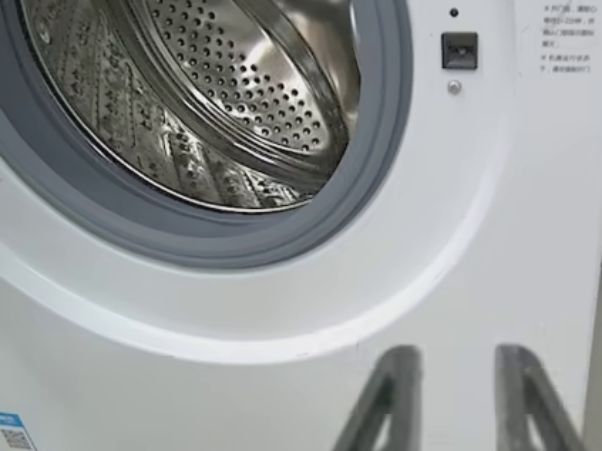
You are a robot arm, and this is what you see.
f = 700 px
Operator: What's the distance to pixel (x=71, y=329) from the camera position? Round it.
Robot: 25 inches.
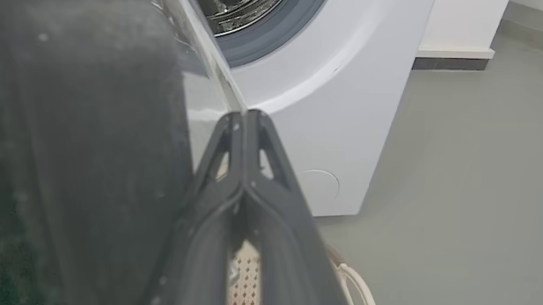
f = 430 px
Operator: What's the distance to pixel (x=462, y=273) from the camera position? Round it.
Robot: 31 inches.
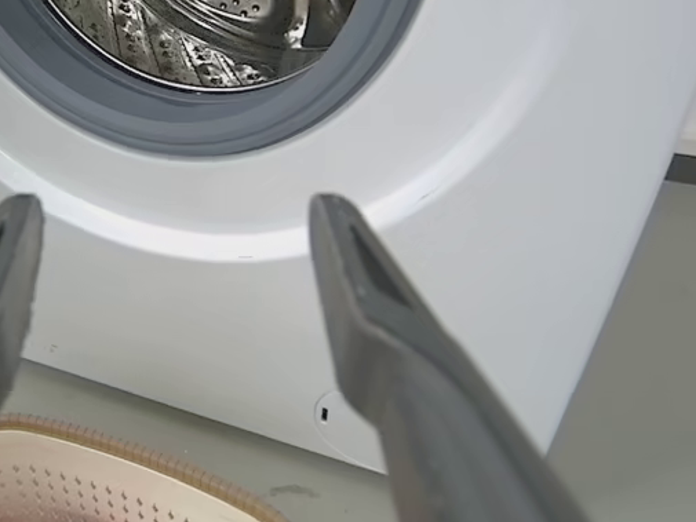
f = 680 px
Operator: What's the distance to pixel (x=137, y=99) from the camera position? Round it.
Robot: 19 inches.
